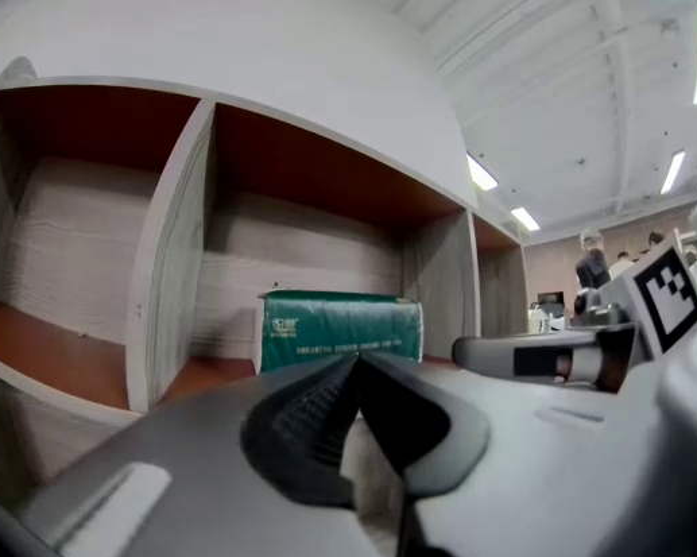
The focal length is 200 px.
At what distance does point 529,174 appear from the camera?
6.375ft

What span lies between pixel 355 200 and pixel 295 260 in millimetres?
110

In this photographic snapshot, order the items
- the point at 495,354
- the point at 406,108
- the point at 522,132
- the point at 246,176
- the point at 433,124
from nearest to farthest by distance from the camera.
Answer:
the point at 495,354
the point at 246,176
the point at 406,108
the point at 433,124
the point at 522,132

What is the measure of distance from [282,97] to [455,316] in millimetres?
436

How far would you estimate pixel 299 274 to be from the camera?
259mm

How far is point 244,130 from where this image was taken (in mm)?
129

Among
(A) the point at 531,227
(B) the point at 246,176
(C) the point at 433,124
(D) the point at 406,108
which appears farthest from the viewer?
(A) the point at 531,227

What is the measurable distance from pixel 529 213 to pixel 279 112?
4.25 metres

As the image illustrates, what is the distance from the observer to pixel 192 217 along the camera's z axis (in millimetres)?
135

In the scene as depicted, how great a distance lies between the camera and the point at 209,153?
130 mm

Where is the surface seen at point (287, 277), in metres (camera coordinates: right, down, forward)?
(-0.077, -0.001, 0.251)

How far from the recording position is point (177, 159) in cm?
8.7

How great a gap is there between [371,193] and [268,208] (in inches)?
5.24

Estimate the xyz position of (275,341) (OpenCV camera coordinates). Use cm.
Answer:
(-5.1, 4.6, 13.8)

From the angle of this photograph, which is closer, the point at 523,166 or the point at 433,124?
the point at 433,124

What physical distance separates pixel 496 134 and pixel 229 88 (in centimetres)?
242.7

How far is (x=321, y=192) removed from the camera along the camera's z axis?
23.1 cm

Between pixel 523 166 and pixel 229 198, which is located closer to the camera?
pixel 229 198

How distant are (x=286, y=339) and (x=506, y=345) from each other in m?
0.15

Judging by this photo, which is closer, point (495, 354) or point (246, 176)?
point (495, 354)

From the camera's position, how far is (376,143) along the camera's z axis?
13.96 inches

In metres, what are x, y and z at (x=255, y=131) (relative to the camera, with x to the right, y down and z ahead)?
(-0.077, -0.118, 0.132)

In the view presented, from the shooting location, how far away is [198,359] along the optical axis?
0.18 m
